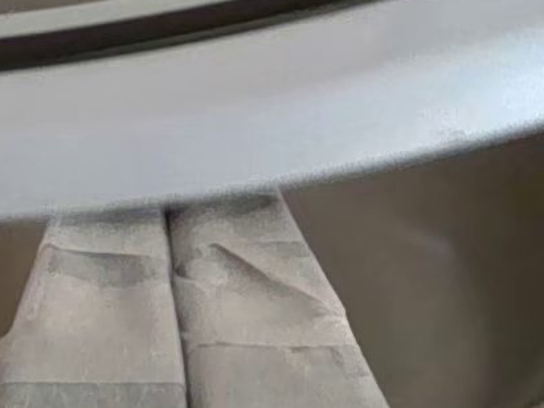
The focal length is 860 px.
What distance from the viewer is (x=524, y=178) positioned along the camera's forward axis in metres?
0.339

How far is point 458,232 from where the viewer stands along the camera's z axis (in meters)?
0.344

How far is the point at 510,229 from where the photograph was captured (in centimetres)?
33.5

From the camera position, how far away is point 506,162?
343 millimetres

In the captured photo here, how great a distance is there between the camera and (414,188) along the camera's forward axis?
351 millimetres
